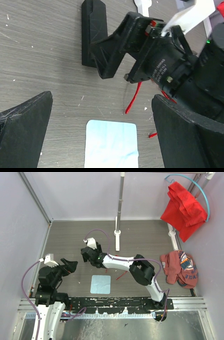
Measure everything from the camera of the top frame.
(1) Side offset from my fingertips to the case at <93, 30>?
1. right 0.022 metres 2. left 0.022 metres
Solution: 2. left 0.022 metres
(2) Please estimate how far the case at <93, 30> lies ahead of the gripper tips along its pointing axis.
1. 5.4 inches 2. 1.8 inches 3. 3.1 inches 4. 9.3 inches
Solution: 4. 9.3 inches
